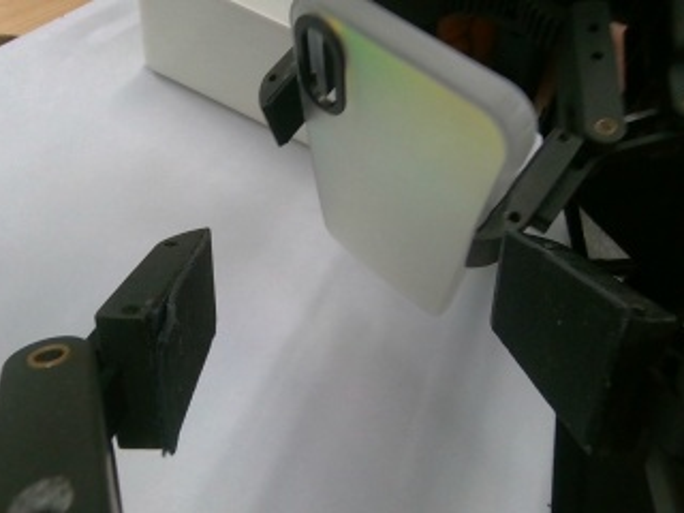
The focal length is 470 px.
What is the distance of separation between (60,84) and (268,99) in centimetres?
29.8

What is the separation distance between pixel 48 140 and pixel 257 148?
0.15 meters

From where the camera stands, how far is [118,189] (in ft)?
1.02

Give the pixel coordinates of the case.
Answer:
[411,174]

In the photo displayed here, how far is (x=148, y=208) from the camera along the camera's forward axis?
309 millimetres

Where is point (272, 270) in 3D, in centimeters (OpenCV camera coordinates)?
(-4.7, 0.9, 31.1)

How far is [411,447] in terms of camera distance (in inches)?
10.60

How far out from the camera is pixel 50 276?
0.26m

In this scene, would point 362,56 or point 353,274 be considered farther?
point 353,274

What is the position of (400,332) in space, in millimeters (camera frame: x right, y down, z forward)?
(39, 51, 313)

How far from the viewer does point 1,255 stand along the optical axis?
0.845ft

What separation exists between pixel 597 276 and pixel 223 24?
1.096 feet

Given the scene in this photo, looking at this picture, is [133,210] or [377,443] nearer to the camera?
[377,443]

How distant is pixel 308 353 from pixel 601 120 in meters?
0.20

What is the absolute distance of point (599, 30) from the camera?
5.52 inches

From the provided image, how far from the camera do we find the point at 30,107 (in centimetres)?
33.0

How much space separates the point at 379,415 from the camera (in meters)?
0.28

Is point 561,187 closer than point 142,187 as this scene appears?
Yes
